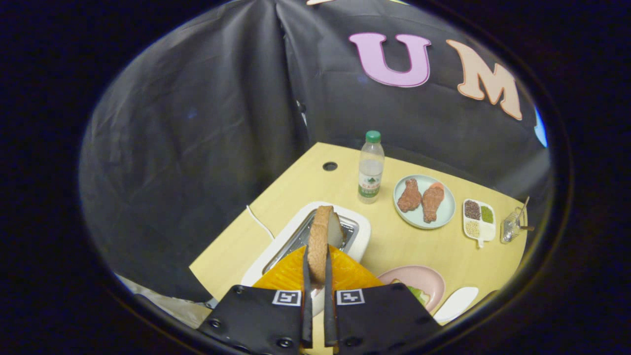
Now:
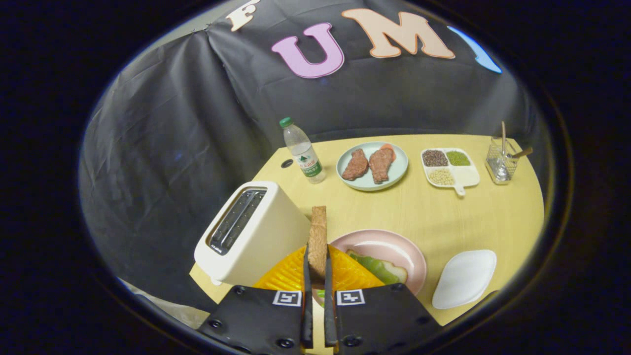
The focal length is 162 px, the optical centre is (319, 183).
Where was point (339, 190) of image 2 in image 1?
[390, 218]
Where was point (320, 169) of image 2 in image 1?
[377, 192]
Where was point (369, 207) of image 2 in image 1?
[415, 243]
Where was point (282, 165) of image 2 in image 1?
[323, 167]
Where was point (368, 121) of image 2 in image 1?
[422, 146]
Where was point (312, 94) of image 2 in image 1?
[379, 100]
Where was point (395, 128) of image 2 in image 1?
[441, 161]
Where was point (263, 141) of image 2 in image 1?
[301, 128]
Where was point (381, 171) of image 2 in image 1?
[432, 211]
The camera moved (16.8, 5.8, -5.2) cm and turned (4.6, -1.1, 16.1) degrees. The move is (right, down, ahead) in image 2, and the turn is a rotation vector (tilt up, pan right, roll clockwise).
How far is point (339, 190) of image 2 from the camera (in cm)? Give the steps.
Match in image 1: (390, 218)
Lens distortion: too large to triangulate
Depth ~ 43.2 cm
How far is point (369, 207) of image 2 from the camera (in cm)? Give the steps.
Match in image 1: (415, 243)
Lens distortion: too large to triangulate
Depth ~ 35.9 cm
